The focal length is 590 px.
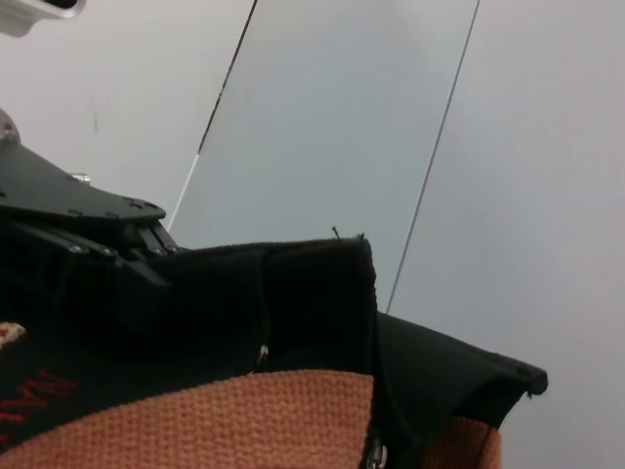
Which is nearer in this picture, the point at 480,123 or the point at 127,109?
the point at 480,123

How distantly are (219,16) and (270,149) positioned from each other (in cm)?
24.3

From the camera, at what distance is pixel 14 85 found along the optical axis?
27.96 inches

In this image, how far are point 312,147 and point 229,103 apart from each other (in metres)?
0.200

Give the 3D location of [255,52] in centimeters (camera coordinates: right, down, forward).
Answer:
(-9.7, -27.8, 90.0)

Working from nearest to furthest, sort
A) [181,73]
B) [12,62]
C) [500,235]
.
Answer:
[500,235] < [12,62] < [181,73]

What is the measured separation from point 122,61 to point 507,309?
589 mm

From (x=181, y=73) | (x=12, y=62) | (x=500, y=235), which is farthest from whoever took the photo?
(x=181, y=73)

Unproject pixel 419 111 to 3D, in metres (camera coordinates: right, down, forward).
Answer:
(0.117, -0.144, 0.690)

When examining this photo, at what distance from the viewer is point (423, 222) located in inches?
25.33

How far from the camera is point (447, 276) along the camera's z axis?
60.7cm

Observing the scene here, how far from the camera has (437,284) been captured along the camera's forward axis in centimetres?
61.0

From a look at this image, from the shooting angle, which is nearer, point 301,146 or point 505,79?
point 505,79

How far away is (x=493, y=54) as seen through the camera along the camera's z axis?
25.79 inches

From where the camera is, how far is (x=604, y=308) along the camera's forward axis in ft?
1.672

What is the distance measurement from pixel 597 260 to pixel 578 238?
0.026 metres

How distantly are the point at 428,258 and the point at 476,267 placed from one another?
54mm

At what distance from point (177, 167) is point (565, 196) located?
556 mm

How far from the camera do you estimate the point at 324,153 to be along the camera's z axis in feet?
2.482

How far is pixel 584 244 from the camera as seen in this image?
53.6 cm

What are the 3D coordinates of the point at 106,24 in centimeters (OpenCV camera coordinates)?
(-27.7, -27.6, 78.0)

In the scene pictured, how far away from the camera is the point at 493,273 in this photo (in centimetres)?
57.9

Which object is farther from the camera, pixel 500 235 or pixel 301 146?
pixel 301 146
